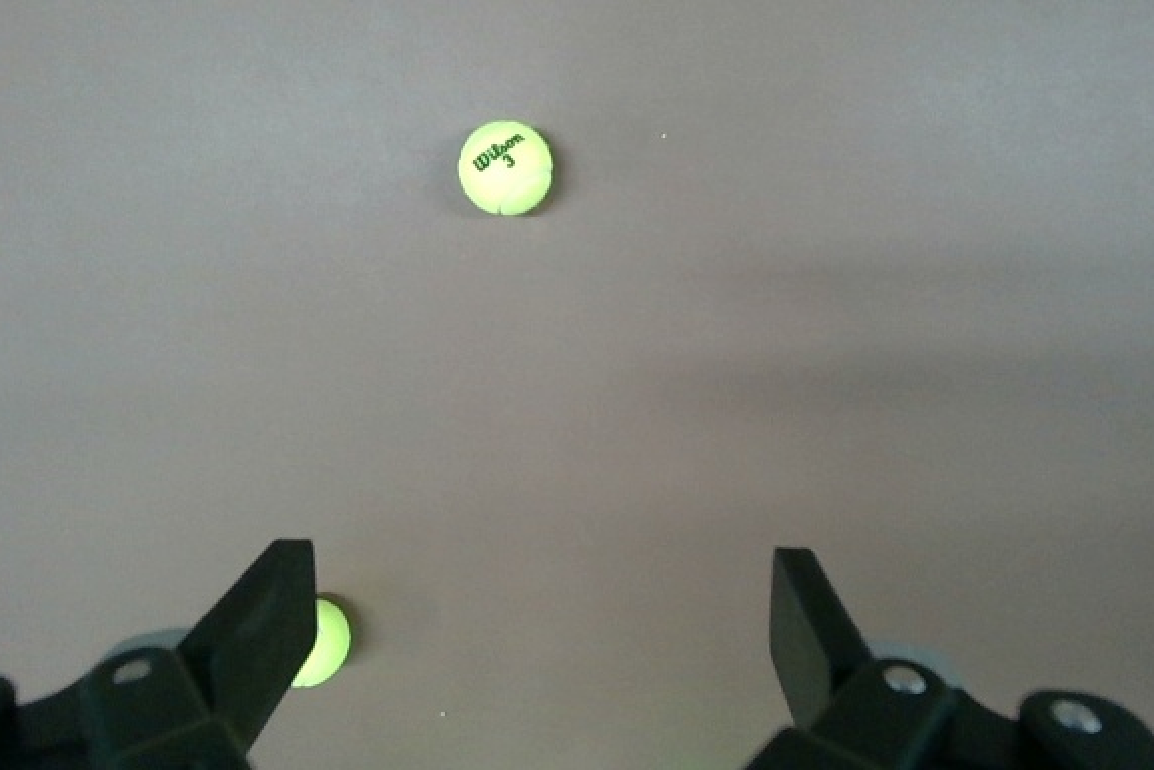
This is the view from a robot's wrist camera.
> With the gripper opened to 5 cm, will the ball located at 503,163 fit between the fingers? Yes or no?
No.
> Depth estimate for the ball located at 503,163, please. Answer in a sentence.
The picture puts the ball located at 503,163 at a depth of 54.7 cm.
